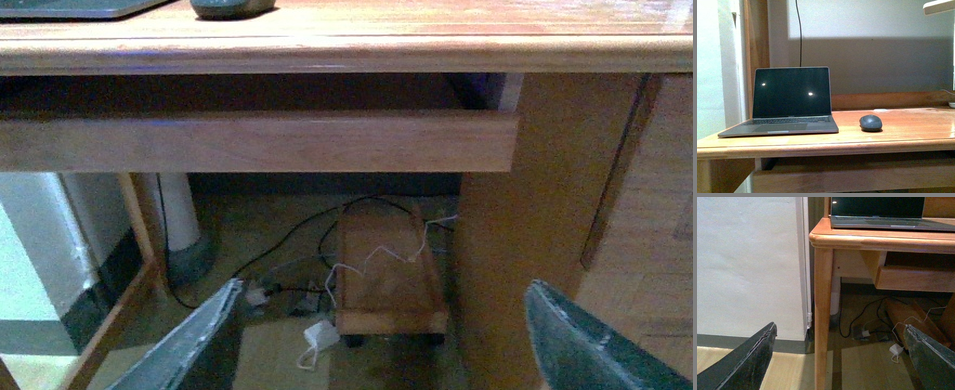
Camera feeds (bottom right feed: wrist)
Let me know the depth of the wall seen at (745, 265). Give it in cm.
The wall seen at (745, 265) sits about 67.5cm away.
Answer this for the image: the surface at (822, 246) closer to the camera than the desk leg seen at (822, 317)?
Yes
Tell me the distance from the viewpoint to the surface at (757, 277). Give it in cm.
70.2cm or so.
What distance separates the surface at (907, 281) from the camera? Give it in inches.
Somewhere near 13.3in.
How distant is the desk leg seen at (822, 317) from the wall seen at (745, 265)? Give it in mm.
They're about 454mm apart.
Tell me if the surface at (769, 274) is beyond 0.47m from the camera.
Yes
